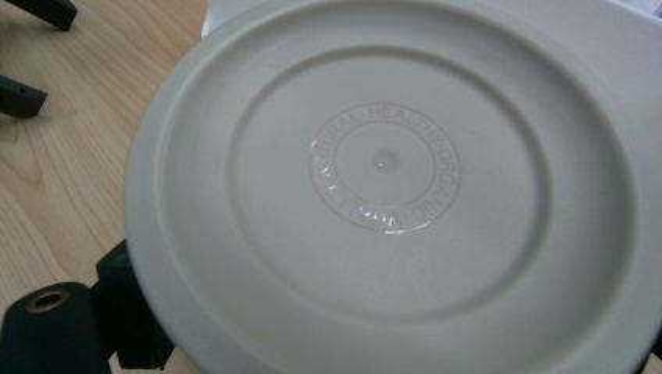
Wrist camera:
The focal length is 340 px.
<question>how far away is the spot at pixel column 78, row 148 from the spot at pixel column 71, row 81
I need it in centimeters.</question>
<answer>6.6 cm</answer>
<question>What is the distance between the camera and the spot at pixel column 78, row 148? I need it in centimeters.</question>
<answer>20.5 cm</answer>
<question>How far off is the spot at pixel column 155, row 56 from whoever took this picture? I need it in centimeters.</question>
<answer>25.4 cm</answer>
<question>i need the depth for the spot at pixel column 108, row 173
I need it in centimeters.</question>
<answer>19.6 cm</answer>
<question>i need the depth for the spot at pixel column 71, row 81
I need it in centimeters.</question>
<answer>23.6 cm</answer>
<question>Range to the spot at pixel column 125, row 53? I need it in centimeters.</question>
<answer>25.4 cm</answer>
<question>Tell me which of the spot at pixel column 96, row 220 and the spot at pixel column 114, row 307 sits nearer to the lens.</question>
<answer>The spot at pixel column 114, row 307</answer>
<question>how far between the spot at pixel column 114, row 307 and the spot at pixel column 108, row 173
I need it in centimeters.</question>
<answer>16.3 cm</answer>
